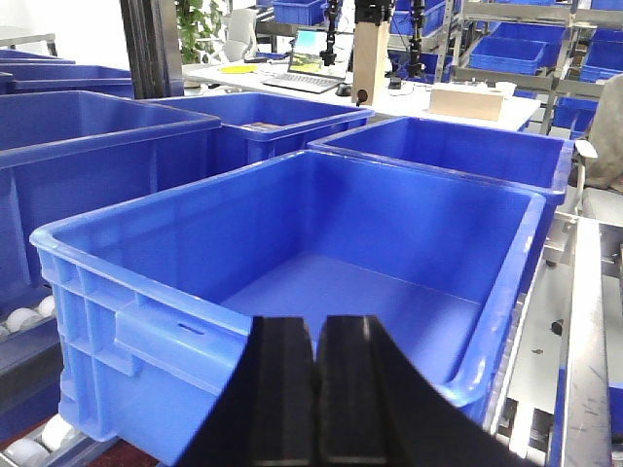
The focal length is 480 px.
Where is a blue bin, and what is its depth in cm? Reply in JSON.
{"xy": [312, 235], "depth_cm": 71.2}
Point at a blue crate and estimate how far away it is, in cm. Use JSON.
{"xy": [263, 109], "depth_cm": 117.8}
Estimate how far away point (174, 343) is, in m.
0.259
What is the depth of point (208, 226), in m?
0.500
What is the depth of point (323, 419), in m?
0.082
